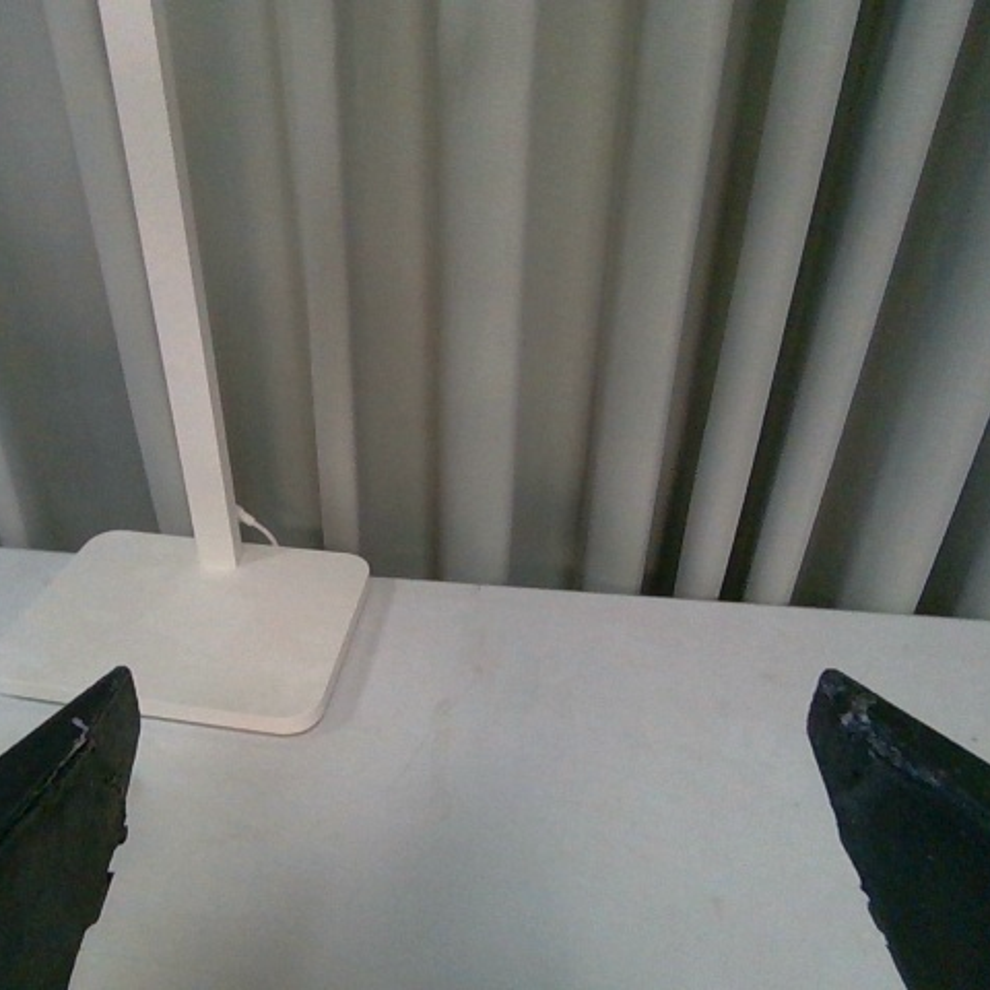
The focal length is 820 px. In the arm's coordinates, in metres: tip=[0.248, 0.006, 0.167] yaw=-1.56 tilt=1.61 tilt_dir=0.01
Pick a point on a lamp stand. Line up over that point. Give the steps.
Lamp stand: at (186, 628)
Going straight down, the gripper lands: below the picture
Error right in the picture ≈ -0.146 m
Error up in the picture ≈ 0.348 m
Picture right, in the arm's axes = (cos(yaw), sin(yaw)) = (cos(-1.56), sin(-1.56)) = (0.011, -1.000)
Picture up, in the arm's axes = (-sin(yaw), cos(yaw)) = (1.000, 0.011)
Move = error right × picture right + error up × picture up = -0.146 × (0.011, -1.000) + 0.348 × (1.000, 0.011) = (0.346, 0.150) m
New position = tip + move = (0.248, 0.006) + (0.346, 0.150) = (0.594, 0.156) m
Distance to move = √(0.346² + 0.150²) = 0.377 m
Lined up to begin with (within 0.02 m)? 0.377 ≥ 0.02, so no
